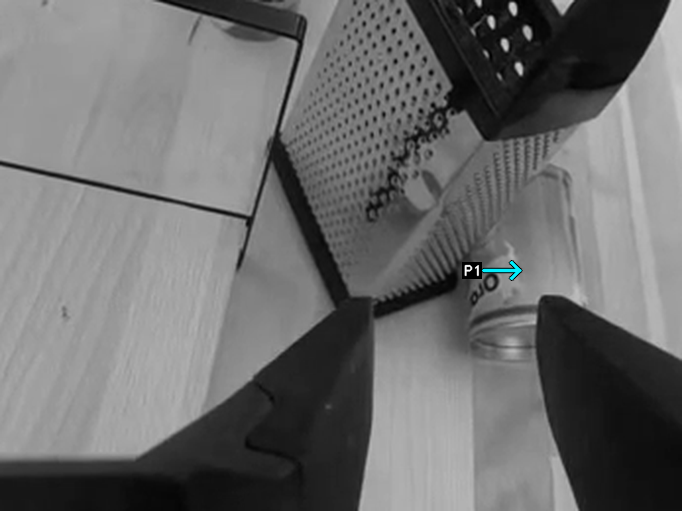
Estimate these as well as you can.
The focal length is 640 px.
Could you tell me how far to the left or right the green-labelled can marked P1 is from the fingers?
right by 50 mm

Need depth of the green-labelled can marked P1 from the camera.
335 mm

